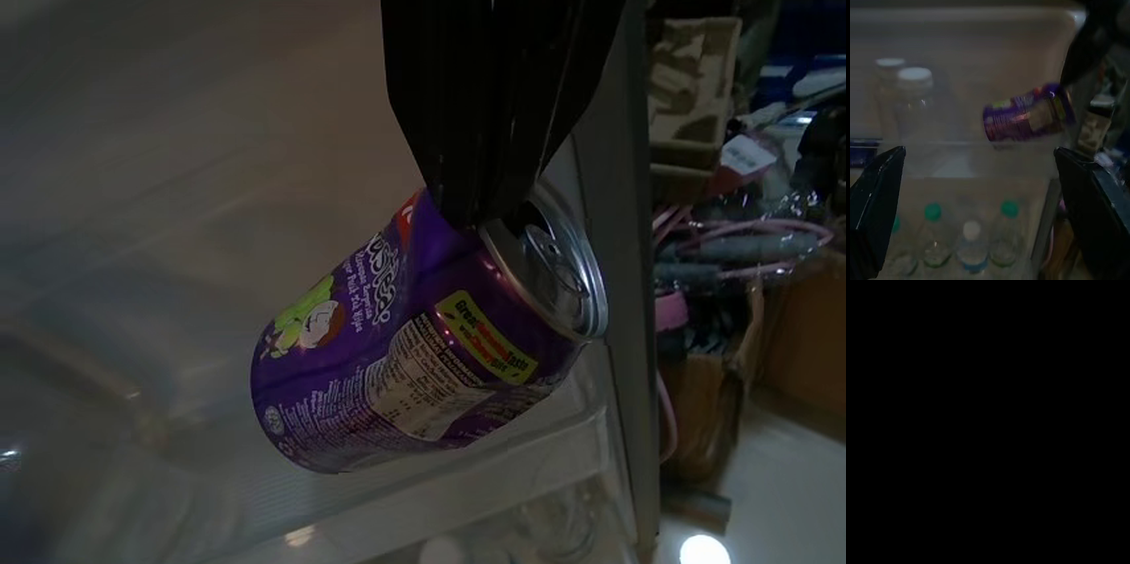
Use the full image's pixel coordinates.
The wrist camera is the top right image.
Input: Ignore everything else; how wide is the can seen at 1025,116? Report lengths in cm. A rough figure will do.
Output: 5
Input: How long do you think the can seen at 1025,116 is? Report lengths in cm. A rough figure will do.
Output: 9
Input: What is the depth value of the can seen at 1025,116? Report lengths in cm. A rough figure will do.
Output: 27
